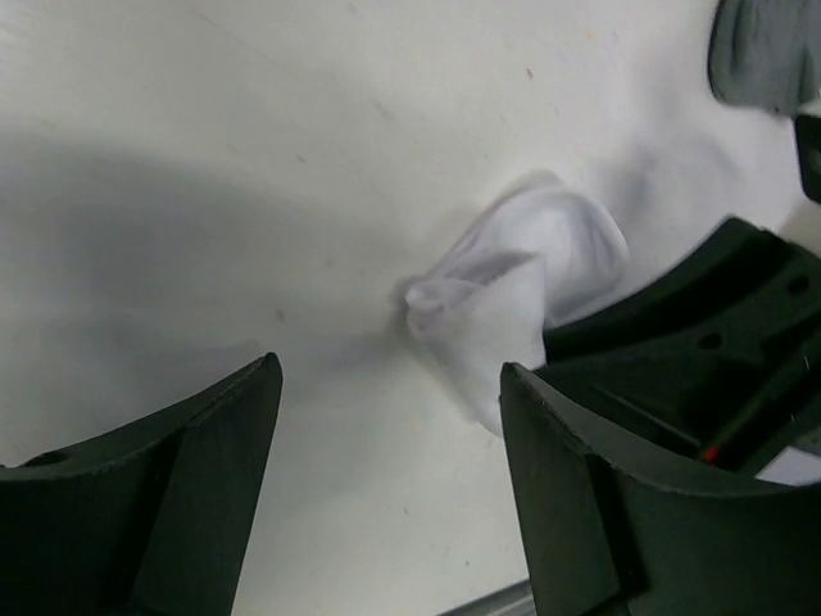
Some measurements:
Q: How far must the arm move sideways so the gripper is aligned with the grey sock near <765, 48>, in centimeters?
A: 22.8 centimeters right
Q: How far must the jaws travel forward to reach the level of the grey sock near <765, 48>, in centimeters?
A: about 25.0 centimeters
